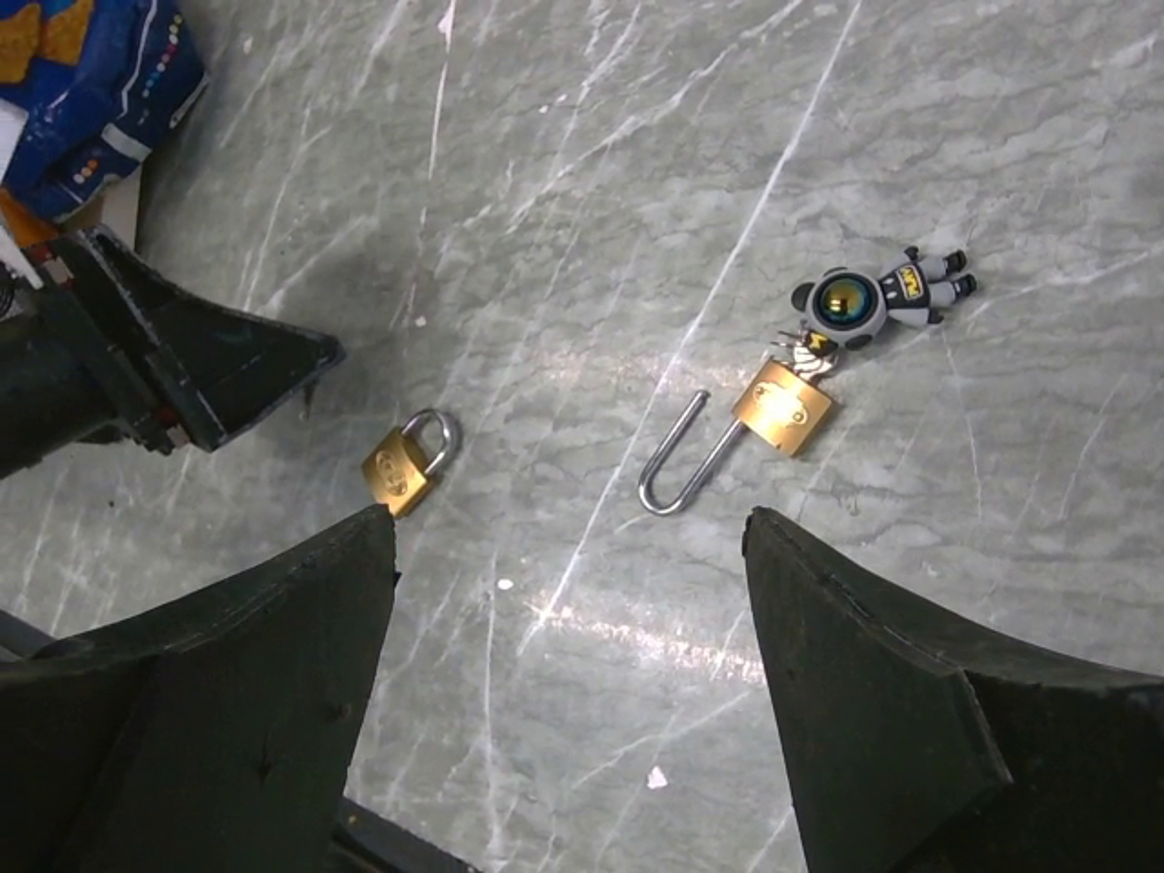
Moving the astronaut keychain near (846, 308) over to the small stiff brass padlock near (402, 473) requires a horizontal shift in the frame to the left.
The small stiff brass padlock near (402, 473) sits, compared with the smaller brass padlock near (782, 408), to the left in the photo.
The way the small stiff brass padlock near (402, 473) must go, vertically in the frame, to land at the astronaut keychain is up.
